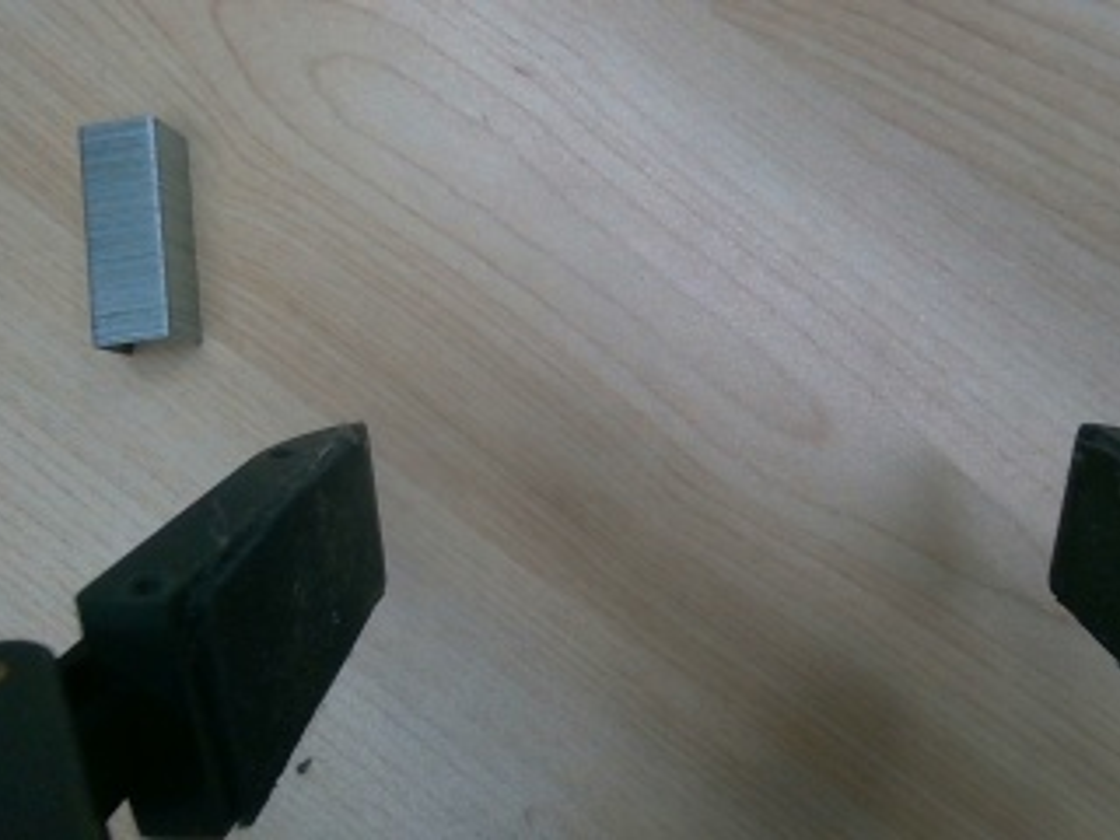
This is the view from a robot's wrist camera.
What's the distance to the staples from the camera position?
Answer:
118 mm
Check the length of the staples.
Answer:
35 mm
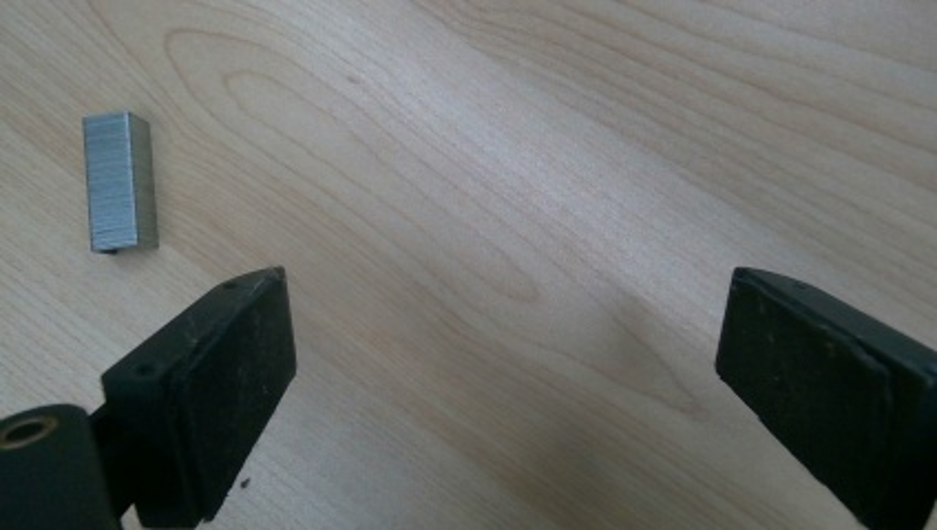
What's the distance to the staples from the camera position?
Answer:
123 mm
